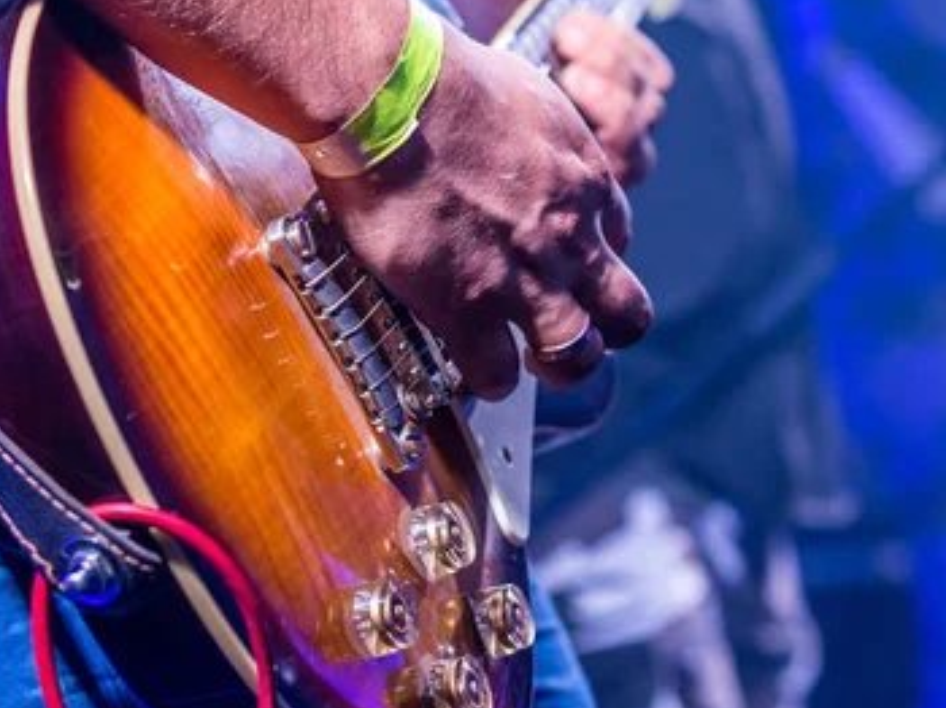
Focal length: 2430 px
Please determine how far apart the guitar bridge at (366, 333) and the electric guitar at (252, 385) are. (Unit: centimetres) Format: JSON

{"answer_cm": 6.6}

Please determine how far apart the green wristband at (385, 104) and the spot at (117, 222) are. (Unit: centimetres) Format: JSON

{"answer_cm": 10.1}

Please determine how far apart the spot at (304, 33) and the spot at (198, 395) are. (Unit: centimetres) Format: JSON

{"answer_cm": 12.6}

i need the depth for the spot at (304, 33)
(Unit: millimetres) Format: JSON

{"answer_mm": 806}

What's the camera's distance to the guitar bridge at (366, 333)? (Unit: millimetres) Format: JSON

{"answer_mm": 859}

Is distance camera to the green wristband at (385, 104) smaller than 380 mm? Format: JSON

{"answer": false}

